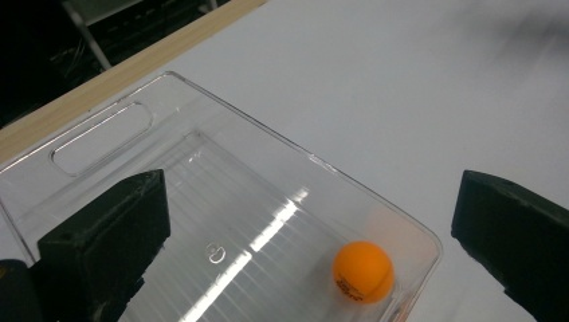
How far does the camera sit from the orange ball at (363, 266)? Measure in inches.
approximately 7.2 in

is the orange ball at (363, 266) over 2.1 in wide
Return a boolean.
false

